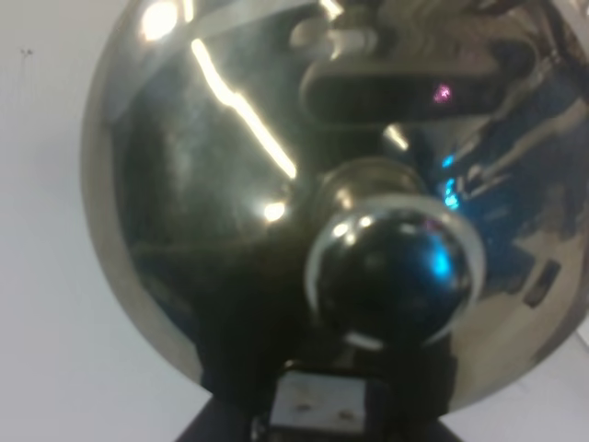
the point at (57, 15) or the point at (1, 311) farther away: point at (1, 311)
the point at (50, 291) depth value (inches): 9.7
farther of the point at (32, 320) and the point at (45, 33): point at (32, 320)
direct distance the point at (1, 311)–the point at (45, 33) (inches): 4.8
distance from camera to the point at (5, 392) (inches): 10.0
